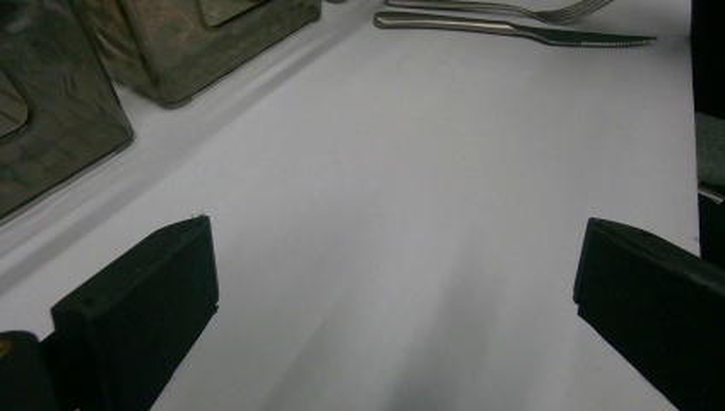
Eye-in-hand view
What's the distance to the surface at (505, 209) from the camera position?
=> The surface at (505, 209) sits 18.1 centimetres from the camera.
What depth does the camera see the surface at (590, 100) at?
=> The camera's distance to the surface at (590, 100) comes out to 24.6 centimetres.
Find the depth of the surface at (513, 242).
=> The surface at (513, 242) appears at a camera distance of 17.0 centimetres.
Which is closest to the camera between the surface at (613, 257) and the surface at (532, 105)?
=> Of the surface at (532, 105) and the surface at (613, 257), the one nearer the lens is the surface at (613, 257).
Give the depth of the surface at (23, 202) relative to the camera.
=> The surface at (23, 202) lies at roughly 15.5 centimetres from the camera.
